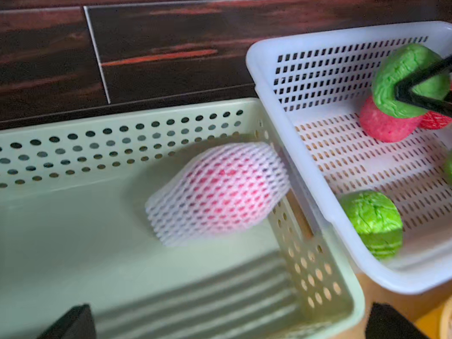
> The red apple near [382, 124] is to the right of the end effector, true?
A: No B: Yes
B
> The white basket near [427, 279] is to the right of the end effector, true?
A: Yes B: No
A
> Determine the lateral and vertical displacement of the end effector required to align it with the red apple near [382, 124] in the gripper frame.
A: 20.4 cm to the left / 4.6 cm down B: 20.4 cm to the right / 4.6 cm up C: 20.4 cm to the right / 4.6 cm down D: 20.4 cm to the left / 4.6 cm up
C
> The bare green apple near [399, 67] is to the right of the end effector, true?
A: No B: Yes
B
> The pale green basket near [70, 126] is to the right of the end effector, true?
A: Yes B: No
B
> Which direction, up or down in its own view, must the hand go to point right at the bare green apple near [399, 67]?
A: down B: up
B
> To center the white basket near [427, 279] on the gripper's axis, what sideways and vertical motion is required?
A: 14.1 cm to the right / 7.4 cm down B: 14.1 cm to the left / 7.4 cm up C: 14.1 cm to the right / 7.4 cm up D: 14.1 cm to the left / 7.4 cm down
A
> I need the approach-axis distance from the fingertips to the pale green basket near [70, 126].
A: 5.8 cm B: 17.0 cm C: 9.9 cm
B
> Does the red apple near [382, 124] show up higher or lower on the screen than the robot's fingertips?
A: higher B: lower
A
